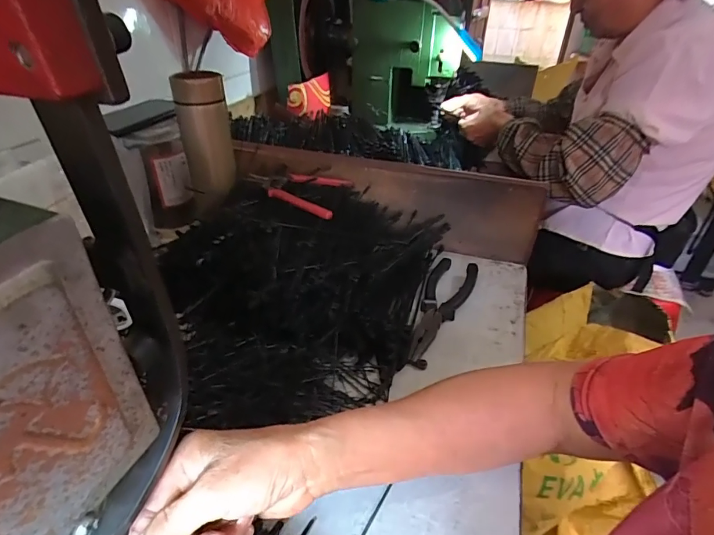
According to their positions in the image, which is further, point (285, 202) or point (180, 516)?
point (285, 202)

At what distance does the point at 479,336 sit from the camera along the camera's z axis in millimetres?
469

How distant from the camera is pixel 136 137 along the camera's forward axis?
578mm

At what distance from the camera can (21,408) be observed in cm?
13.2

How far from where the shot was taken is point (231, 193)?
0.543m

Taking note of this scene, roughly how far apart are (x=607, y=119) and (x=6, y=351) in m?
0.829

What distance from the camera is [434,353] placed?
0.442 metres

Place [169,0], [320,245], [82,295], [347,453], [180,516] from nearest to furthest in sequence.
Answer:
1. [82,295]
2. [180,516]
3. [347,453]
4. [320,245]
5. [169,0]

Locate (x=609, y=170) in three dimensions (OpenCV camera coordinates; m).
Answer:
(0.429, -0.164, 0.719)

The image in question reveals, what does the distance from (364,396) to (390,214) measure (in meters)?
0.278

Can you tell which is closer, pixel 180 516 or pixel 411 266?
pixel 180 516

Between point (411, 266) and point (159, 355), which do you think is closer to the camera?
point (159, 355)

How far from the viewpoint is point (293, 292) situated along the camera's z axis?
0.419 m

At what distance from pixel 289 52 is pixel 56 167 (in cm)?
55.3

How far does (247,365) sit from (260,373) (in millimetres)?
15

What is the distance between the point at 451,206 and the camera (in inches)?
22.66

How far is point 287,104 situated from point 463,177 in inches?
21.02

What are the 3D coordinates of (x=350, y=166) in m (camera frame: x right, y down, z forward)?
(-0.009, -0.140, 0.591)

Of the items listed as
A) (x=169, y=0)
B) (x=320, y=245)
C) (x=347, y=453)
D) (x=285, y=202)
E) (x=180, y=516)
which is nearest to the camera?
(x=180, y=516)

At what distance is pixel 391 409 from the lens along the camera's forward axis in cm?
28.7

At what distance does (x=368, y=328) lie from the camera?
0.425m

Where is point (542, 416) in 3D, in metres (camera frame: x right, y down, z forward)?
(0.133, 0.107, 0.302)

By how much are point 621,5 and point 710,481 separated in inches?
32.77
